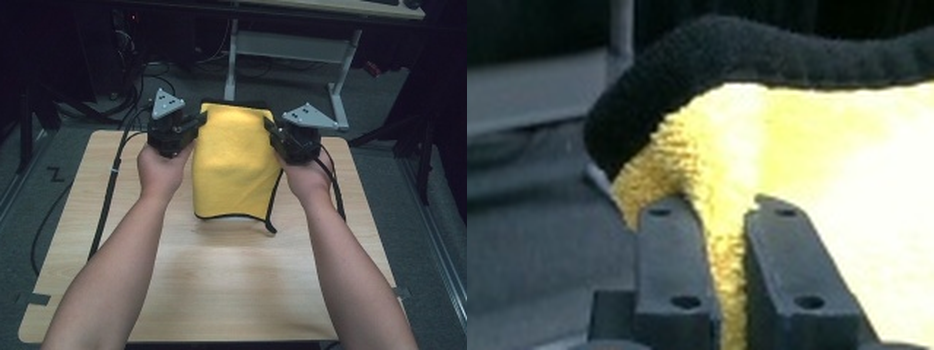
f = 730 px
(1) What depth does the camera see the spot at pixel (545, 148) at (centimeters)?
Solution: About 211 centimeters
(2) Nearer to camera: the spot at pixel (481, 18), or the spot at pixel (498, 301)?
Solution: The spot at pixel (498, 301)
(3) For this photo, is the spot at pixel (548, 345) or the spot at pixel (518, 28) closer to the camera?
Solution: The spot at pixel (548, 345)
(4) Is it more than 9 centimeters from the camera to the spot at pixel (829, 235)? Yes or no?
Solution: Yes
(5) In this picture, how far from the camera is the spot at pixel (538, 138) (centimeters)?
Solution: About 214 centimeters
